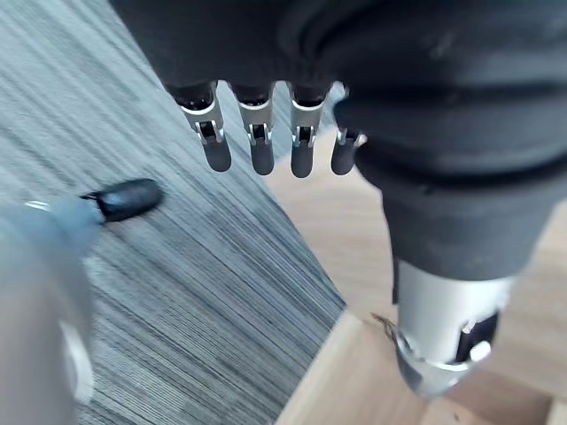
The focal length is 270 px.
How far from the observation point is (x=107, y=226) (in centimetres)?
49.9

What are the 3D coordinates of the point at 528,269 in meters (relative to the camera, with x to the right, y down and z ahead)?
(0.239, 0.049, 0.269)

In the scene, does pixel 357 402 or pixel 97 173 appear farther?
pixel 357 402

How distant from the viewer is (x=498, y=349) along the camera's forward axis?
37.6 cm

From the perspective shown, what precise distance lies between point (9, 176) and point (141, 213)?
0.20 meters

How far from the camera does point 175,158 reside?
0.56m

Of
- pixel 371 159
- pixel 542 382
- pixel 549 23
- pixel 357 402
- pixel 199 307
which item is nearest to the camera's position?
pixel 549 23

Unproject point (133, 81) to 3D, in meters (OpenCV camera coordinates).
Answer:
(-0.311, -0.274, 0.529)

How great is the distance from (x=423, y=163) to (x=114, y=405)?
657 mm

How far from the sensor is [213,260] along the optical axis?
0.58 m

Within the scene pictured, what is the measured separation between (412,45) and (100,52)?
2.193 ft

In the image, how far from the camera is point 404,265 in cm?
5.3

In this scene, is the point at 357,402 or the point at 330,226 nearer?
the point at 330,226

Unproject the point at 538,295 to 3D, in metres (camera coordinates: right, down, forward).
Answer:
(0.257, 0.078, 0.278)

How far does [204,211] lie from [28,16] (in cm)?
45.1

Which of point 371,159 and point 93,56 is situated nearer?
point 371,159

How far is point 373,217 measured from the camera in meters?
0.40

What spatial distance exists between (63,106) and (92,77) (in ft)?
0.25

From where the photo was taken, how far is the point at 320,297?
2.299 ft

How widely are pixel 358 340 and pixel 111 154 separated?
0.68 metres

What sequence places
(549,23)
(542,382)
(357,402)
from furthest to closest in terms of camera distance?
(357,402)
(542,382)
(549,23)

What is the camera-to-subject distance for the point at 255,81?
0.231 ft

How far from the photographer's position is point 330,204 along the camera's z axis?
1.518ft
